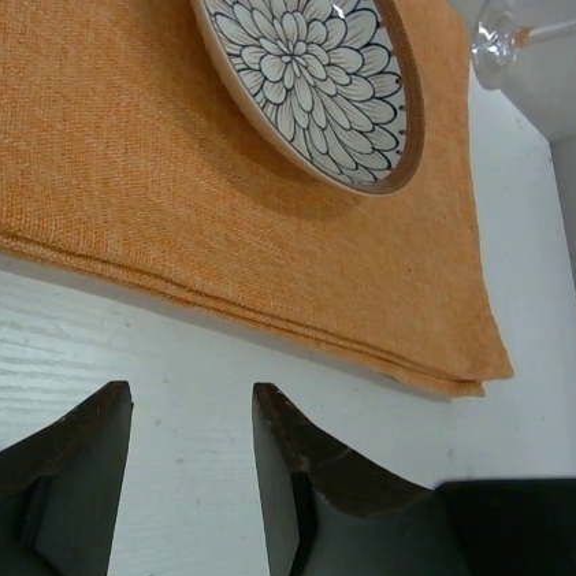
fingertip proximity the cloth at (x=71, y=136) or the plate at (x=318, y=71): the cloth
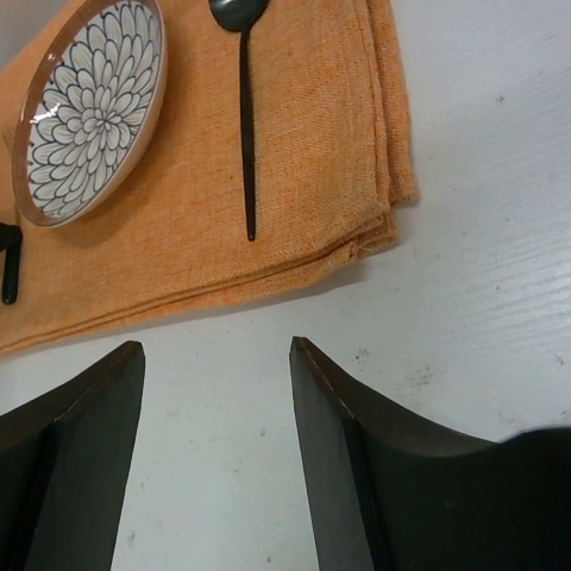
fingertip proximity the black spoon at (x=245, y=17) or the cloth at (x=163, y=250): the cloth
